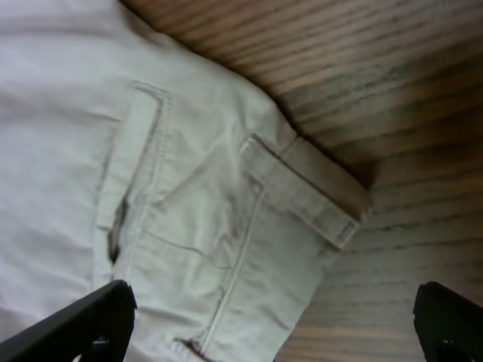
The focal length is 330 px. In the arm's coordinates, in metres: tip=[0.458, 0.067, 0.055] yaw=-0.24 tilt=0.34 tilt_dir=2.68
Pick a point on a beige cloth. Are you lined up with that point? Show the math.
Beige cloth: pixel (157, 161)
Spot straight below the gripper: (315, 217)
Gap right in the picture: about -0.078 m
Gap up in the picture: about 0.018 m
Picture right, in the arm's axes = (cos(yaw), sin(yaw)) = (cos(-0.24), sin(-0.24)) = (0.971, -0.238)
Picture up, in the arm's axes = (-sin(yaw), cos(yaw)) = (0.238, 0.971)
Move = gap right * picture right + gap up * picture up = -0.078 * (0.971, -0.238) + 0.018 * (0.238, 0.971) = (-0.071, 0.036) m
Target = tip + move = (0.458, 0.067) + (-0.071, 0.036) = (0.387, 0.103) m
Distance to move = sqrt((-0.071)^2 + 0.036^2) = 0.080 m
Lined up (within 0.02 m)? 0.080 >= 0.02, so no
